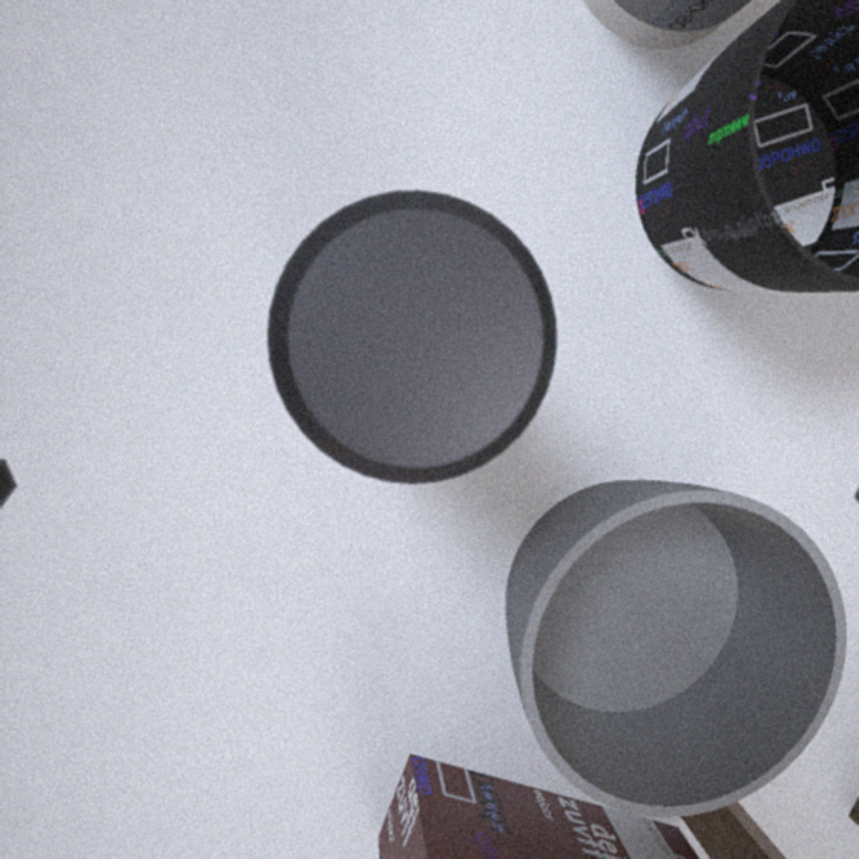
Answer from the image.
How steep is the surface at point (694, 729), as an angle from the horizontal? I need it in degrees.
81°
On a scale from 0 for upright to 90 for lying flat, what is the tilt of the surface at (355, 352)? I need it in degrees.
90°
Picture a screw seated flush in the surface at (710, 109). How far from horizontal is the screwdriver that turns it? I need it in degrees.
2°
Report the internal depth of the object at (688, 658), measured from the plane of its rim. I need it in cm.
4.8 cm
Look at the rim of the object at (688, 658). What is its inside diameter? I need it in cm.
10.3 cm
